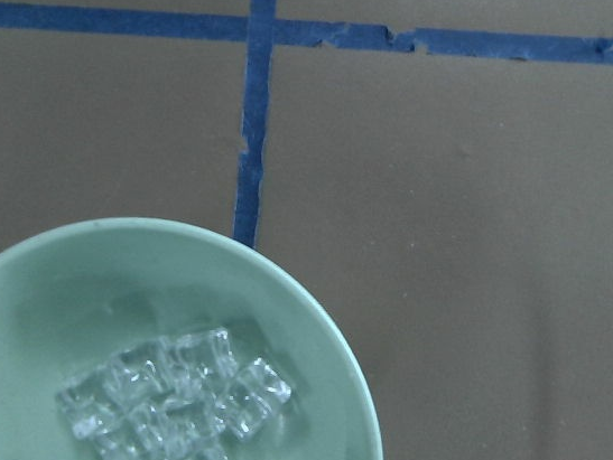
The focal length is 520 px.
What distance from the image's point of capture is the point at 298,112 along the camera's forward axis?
196 millimetres

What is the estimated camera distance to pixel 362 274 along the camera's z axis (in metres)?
0.193

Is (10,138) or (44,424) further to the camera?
(10,138)

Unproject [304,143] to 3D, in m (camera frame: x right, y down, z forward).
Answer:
(-0.001, -0.032, 0.195)

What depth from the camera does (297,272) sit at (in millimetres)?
193

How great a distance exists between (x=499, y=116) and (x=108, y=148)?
148 millimetres

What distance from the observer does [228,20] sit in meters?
0.198

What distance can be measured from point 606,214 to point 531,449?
0.299ft

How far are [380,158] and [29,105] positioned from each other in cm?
13.5

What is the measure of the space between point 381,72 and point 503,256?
83mm

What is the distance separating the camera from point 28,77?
20.0cm

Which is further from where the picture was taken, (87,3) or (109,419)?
(87,3)

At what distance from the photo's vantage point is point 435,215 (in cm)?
19.3

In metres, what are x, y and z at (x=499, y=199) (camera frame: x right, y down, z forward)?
(0.072, -0.011, 0.192)

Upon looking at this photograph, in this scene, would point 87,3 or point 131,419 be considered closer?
point 131,419

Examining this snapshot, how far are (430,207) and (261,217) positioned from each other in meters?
0.063

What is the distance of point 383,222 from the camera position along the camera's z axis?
0.193m

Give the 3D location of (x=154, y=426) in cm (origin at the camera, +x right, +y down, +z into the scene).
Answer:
(-5.3, 6.9, 18.0)

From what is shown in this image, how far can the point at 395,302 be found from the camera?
7.56 inches

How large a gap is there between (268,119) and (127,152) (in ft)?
0.181

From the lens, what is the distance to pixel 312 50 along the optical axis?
0.645 ft
